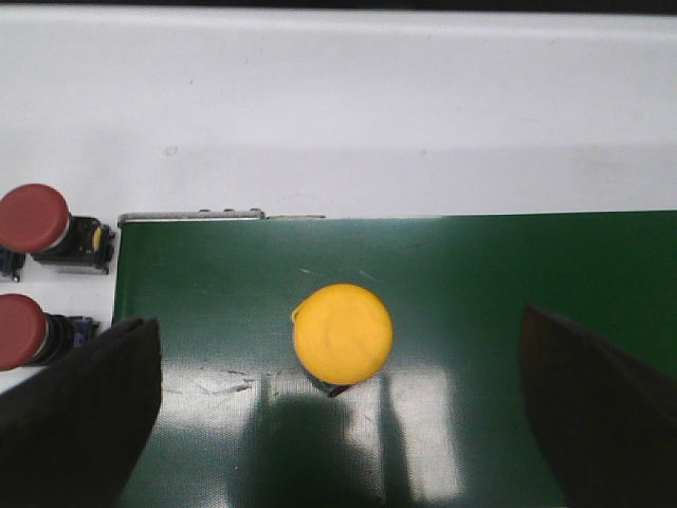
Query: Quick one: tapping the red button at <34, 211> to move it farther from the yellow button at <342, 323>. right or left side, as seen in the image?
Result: right
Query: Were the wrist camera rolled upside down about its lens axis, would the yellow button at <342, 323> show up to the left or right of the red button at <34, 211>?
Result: left
